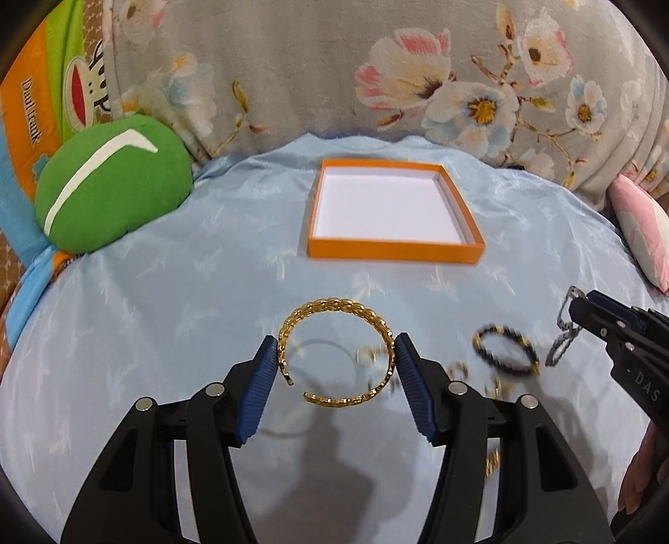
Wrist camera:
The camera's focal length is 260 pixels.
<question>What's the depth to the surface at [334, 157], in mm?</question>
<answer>424 millimetres</answer>
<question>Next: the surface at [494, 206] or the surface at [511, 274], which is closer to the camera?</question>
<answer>the surface at [511, 274]</answer>
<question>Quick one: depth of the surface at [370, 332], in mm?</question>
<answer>217 millimetres</answer>
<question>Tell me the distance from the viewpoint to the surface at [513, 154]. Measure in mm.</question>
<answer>456 millimetres</answer>
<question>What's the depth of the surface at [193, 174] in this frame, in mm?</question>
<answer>477 millimetres</answer>
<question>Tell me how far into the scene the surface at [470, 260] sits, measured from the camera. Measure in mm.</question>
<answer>282 millimetres</answer>
